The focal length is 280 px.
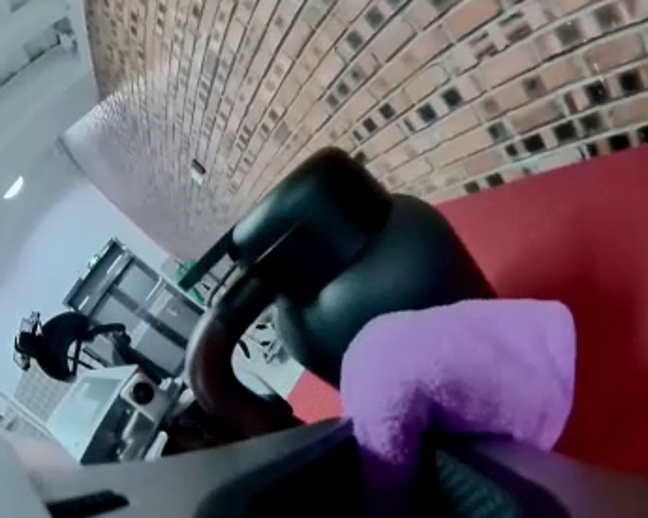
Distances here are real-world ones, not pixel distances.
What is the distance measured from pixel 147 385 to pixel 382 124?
2.503 feet

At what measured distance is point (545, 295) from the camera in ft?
0.692

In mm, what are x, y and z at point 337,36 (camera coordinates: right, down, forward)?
(8, -539, 597)

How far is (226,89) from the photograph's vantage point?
0.988m

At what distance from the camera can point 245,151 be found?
4.098 feet

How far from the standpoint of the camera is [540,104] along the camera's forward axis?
427 mm

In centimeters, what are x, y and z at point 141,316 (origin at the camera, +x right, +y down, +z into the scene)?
(-376.2, 111.1, 549.2)

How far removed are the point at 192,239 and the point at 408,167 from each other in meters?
3.351

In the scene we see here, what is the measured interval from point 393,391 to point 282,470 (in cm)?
4.4

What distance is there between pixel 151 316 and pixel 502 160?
21.397 feet

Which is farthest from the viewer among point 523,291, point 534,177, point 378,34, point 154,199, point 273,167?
point 154,199

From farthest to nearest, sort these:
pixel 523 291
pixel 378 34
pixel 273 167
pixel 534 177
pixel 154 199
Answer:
pixel 154 199, pixel 273 167, pixel 378 34, pixel 534 177, pixel 523 291

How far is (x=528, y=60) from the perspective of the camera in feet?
1.259

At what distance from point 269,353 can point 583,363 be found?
2.473m

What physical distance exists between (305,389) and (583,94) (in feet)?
2.429

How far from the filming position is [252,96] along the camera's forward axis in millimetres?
944

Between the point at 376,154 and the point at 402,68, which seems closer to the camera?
the point at 402,68

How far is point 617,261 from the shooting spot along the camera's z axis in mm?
165

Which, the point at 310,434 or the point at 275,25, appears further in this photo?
the point at 275,25

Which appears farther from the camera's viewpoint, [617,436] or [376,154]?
[376,154]

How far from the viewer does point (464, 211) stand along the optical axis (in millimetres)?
423

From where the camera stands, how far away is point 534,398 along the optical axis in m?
0.077

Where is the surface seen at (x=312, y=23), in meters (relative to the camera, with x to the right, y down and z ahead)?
(-0.054, -0.582, 0.603)
